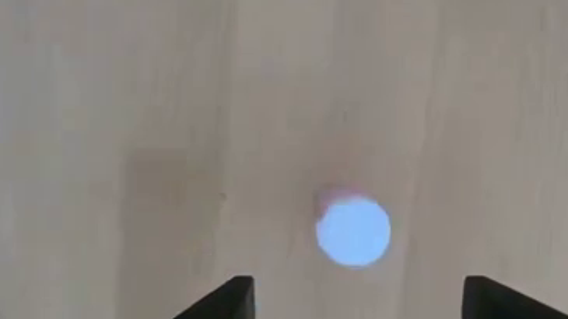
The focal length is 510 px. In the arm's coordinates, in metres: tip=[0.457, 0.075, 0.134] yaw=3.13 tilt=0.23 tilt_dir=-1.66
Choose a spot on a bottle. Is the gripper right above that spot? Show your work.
Bottle: at (354, 231)
Spot straight below the gripper: (335, 231)
Offset right in the image ≈ 0.007 m
Offset up in the image ≈ 0.000 m
Image right, in the arm's axes = (cos(yaw), sin(yaw)) = (cos(3.13), sin(3.13)) = (-1.000, 0.012)
Image up, in the arm's axes = (-sin(yaw), cos(yaw)) = (-0.012, -1.000)
Move = offset right · image right + offset up · image up = 0.007 · (-1.000, 0.012) + 0.000 · (-0.012, -1.000) = (-0.007, 0.000) m
New position = tip + move = (0.457, 0.075) + (-0.007, 0.000) = (0.450, 0.075) m
Distance to move = √((-0.007)² + 0.000²) = 0.007 m
Lined up (within 0.02 m)? 0.007 < 0.02, so yes
